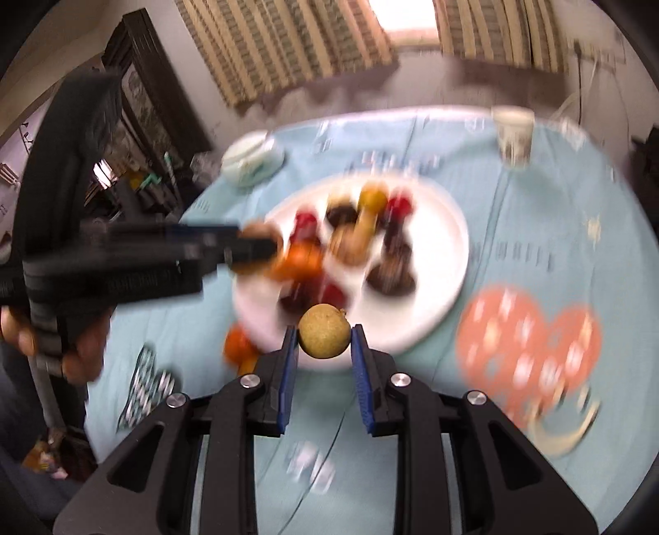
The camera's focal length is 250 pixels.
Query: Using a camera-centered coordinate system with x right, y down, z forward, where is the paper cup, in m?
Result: (0.257, -0.202, 0.230)
